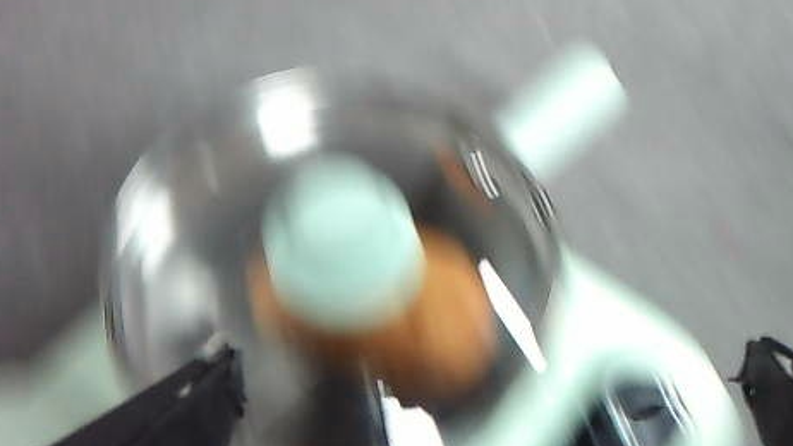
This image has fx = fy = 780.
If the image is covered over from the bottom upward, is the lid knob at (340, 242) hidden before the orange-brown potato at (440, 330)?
No.

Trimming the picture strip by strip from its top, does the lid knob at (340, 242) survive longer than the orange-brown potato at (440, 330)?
No.

